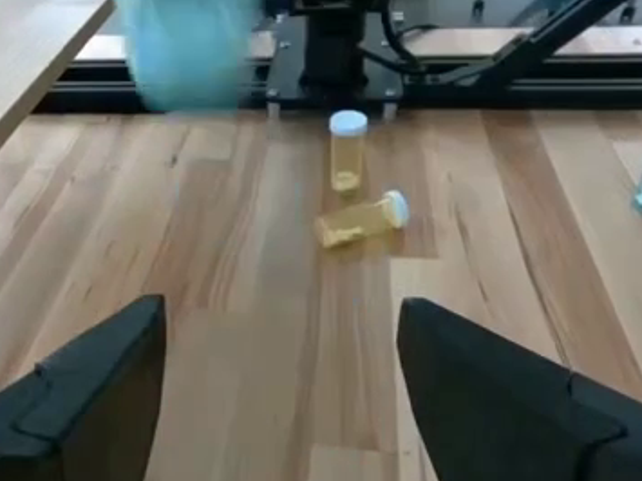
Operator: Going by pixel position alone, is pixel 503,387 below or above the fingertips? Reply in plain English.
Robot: Pixel 503,387 appears below the fingertips in the photo.
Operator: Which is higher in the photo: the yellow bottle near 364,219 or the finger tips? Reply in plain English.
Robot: The yellow bottle near 364,219 is higher in the photo.
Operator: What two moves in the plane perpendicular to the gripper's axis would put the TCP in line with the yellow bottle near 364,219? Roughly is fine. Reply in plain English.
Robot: The alignment correction needed for the yellow bottle near 364,219 in the gripper frame is 8 cm to the right and 8 cm down.
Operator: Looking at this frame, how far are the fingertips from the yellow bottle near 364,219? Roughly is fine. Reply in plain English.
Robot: The yellow bottle near 364,219 is located 31 cm from the end effector's fingertips.
